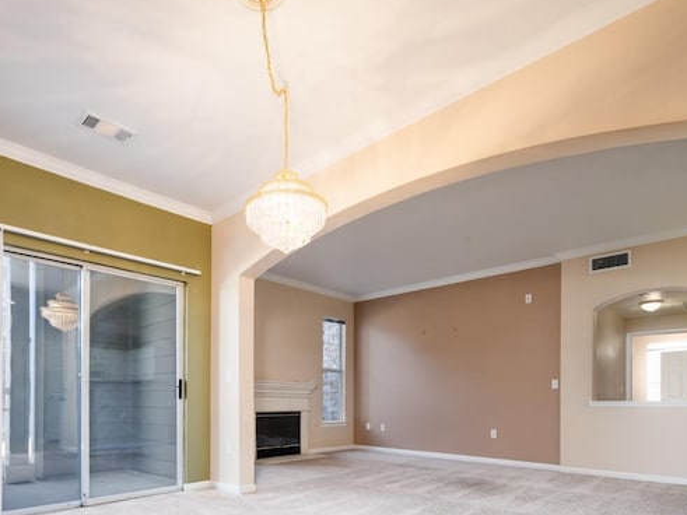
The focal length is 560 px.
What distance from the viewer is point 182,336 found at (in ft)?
19.1

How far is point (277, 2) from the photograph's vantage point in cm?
287

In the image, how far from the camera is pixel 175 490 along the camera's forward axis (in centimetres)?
549

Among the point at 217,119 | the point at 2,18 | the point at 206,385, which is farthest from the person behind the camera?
the point at 206,385

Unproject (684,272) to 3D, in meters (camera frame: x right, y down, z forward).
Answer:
(4.13, 0.17, 7.19)

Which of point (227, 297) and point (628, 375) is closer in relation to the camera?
point (227, 297)

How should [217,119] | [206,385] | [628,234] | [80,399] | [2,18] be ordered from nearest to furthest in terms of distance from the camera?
[2,18] < [217,119] < [80,399] < [206,385] < [628,234]

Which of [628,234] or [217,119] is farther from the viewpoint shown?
[628,234]

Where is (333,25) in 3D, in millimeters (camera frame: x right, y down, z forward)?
(-57, -1289, 3112)

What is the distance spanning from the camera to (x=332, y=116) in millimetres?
4226

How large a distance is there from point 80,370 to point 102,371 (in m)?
0.27

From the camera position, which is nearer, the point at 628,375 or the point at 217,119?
the point at 217,119

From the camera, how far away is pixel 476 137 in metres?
3.81

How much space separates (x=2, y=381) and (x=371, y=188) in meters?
3.23

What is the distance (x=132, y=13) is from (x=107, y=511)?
3.92m

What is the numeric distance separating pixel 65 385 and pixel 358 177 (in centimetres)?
312

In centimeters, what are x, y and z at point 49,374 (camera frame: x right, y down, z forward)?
(-251, 100, 468)

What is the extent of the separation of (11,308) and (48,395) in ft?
2.64

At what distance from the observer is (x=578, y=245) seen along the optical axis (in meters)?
7.71

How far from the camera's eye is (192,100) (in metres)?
3.83

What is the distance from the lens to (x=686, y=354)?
10301 mm

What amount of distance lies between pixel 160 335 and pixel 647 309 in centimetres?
755

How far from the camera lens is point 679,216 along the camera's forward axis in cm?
660
